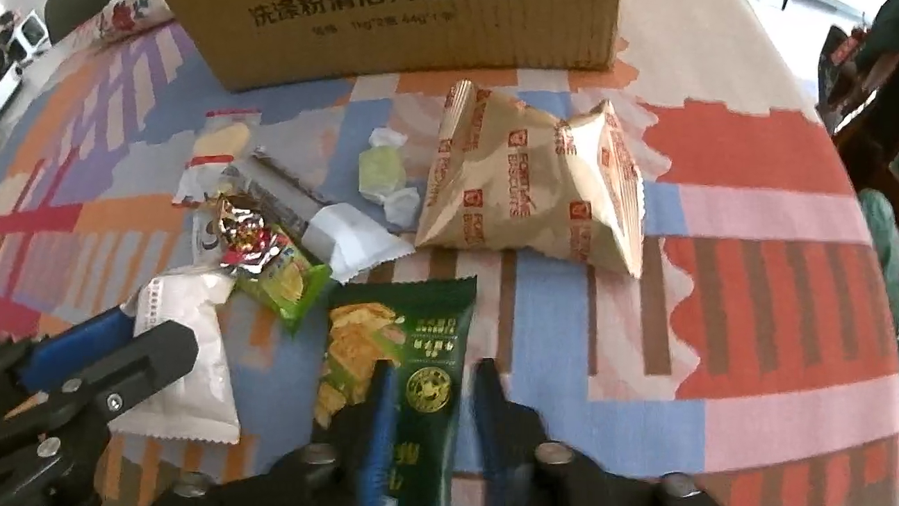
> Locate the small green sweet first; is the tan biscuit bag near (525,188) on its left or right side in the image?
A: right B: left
A
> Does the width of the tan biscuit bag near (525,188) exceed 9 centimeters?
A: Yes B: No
B
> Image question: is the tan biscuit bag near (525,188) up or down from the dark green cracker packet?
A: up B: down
A
